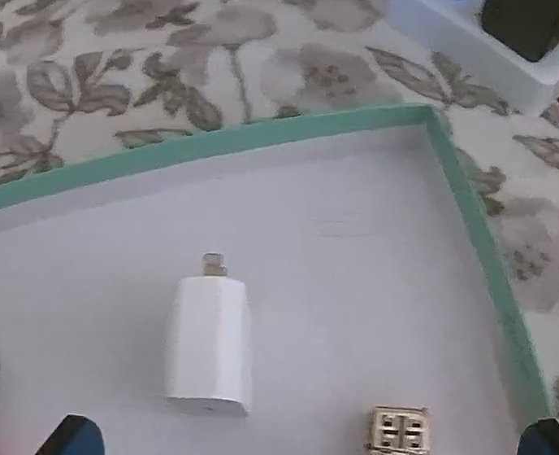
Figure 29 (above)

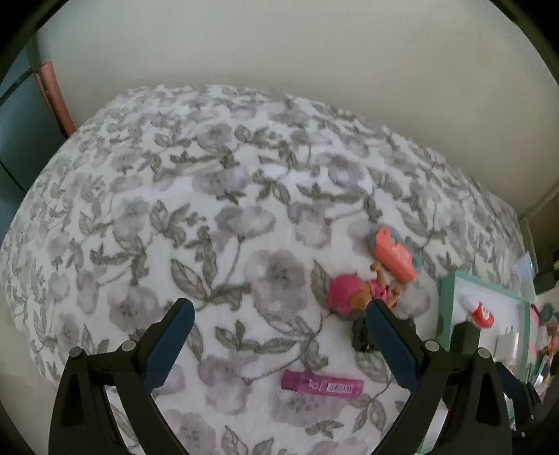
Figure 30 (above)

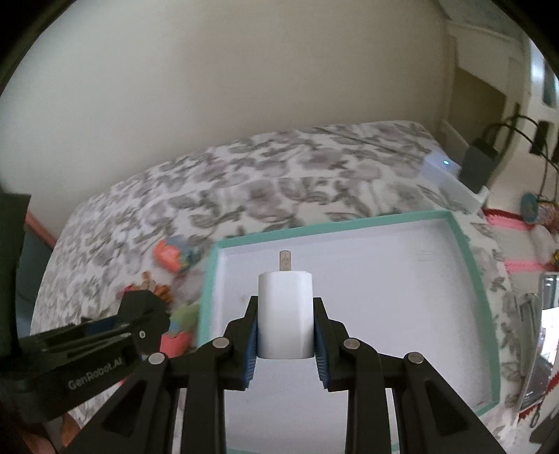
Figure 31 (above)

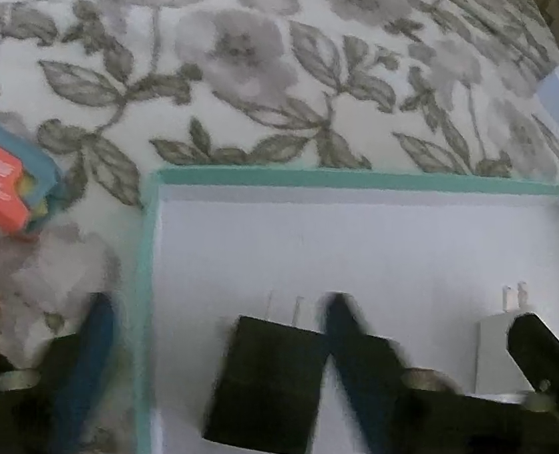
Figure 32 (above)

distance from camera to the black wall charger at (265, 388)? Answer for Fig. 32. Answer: 14.5 cm
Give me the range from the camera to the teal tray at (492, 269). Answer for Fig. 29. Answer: 18.3 cm
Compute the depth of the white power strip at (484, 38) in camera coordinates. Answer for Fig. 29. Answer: 24.5 cm
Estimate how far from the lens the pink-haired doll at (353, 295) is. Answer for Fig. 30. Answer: 17.7 cm
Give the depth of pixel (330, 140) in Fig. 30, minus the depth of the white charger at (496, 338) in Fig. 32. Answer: 13.4 cm
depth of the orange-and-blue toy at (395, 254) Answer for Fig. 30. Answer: 21.3 cm
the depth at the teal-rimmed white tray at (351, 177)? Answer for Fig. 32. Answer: 18.7 cm
